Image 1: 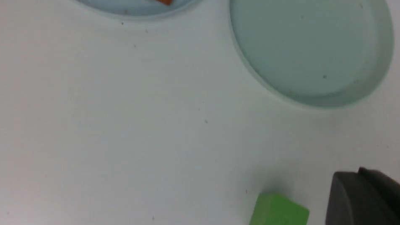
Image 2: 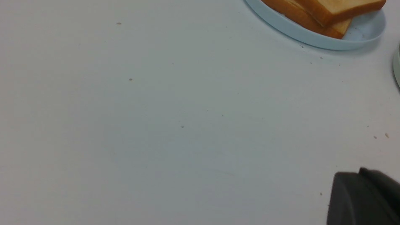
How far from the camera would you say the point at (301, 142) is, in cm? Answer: 30
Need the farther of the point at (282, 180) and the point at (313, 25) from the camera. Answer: point at (313, 25)
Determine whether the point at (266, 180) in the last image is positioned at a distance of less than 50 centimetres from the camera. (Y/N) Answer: Y
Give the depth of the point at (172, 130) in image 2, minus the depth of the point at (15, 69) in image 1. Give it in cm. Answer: -5
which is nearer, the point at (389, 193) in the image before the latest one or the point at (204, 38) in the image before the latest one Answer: point at (389, 193) in the image before the latest one
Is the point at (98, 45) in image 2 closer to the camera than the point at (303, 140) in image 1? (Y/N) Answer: Y
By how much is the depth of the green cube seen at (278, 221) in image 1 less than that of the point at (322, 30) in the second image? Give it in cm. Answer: 8
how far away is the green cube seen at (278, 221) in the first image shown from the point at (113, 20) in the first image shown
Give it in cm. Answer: 23
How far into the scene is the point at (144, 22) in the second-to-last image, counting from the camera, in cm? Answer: 36
